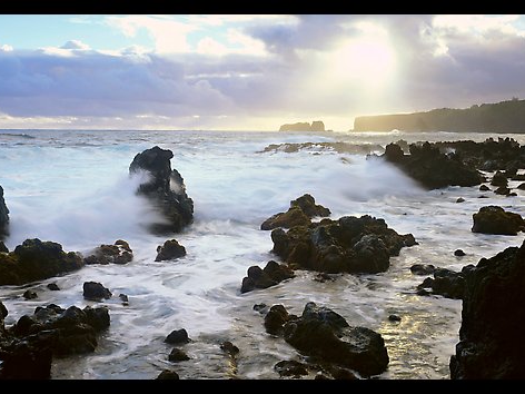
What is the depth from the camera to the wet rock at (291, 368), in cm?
498.8
